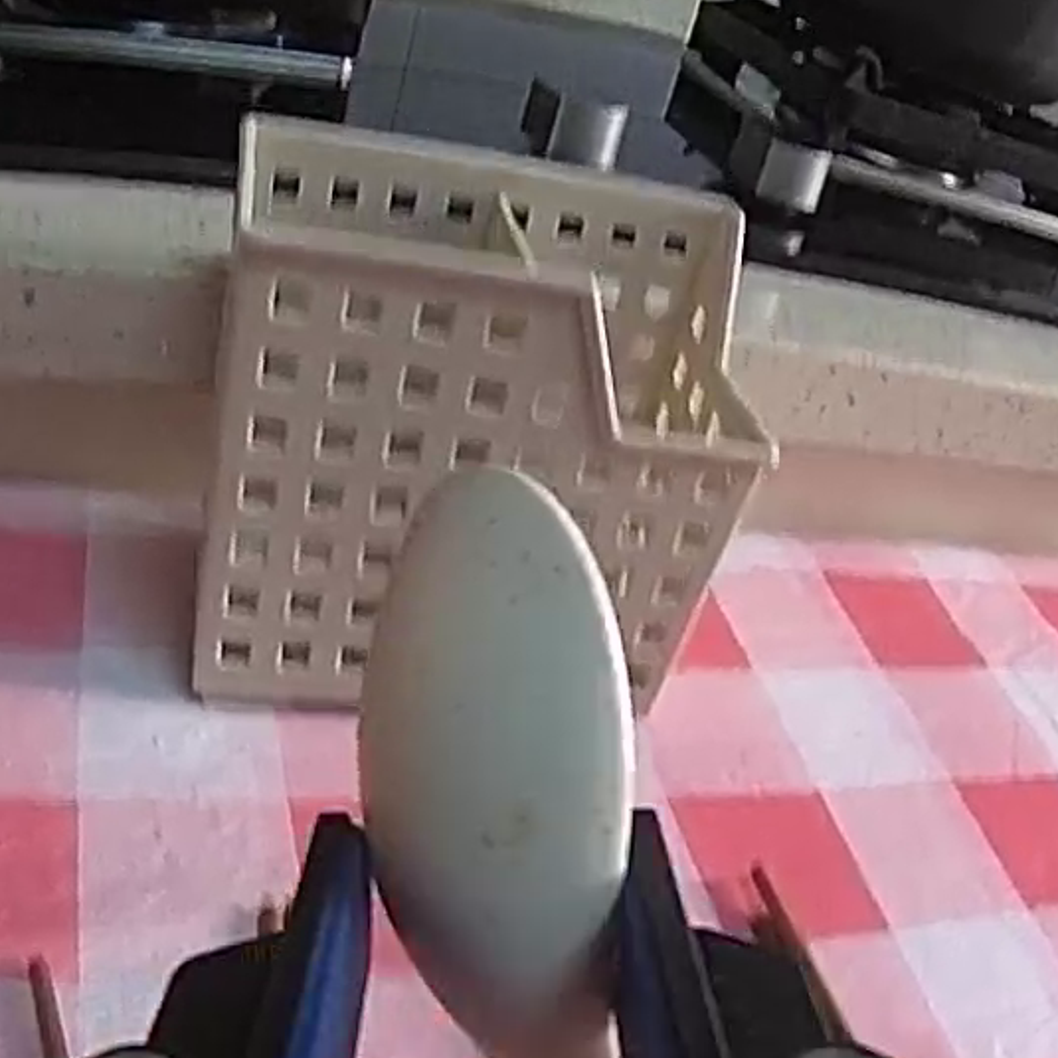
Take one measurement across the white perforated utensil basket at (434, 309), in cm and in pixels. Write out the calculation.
Actual size ~ 14.4 cm
Edge pixels: (219, 405), (774, 458)
Size in pixels = sqrt((774 - 219)**2 + (458 - 405)**2) = 558 px
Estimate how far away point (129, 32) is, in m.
0.50
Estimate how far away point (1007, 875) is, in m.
0.36
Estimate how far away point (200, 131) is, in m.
0.45
